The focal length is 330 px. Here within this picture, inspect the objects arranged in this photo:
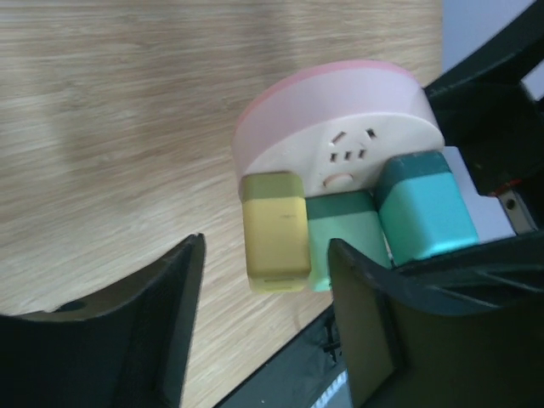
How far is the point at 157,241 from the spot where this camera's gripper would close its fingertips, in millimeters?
123

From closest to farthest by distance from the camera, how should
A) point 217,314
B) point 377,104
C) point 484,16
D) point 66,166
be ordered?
point 377,104
point 66,166
point 217,314
point 484,16

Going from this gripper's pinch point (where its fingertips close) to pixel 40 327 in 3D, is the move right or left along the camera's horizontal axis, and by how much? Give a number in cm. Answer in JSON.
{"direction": "left", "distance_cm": 2.9}

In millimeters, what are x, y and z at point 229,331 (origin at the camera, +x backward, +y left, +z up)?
(-303, 39, -114)

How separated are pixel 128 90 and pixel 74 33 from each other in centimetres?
4.0

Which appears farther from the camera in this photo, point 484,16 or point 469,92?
point 484,16

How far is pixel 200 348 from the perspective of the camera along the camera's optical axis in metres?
0.28

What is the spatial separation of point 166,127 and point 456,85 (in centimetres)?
18.1

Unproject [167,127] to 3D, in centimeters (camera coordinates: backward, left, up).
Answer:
(-23.5, 7.4, 5.5)

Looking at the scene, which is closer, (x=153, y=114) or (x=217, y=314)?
(x=153, y=114)

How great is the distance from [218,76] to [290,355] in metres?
0.29

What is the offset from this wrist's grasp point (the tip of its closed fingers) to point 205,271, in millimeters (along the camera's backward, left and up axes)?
(-126, 52, -36)

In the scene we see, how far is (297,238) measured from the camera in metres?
0.13

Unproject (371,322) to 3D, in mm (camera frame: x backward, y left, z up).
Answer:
(-95, -28, -34)

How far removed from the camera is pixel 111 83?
20.6cm

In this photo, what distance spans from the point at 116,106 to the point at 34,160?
0.06 metres

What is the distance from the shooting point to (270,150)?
0.13 metres

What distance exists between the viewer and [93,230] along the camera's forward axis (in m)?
0.21

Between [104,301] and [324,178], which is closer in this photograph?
[104,301]

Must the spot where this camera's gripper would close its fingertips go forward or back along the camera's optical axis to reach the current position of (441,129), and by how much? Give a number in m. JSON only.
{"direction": "forward", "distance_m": 0.042}

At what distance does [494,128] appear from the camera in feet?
0.61

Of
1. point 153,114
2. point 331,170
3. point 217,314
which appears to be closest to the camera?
point 331,170

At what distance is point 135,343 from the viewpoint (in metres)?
0.08

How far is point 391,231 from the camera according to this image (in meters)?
0.15

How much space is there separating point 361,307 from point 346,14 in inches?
13.40

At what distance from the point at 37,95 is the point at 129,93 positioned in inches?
1.99

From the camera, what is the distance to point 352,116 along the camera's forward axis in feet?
0.40
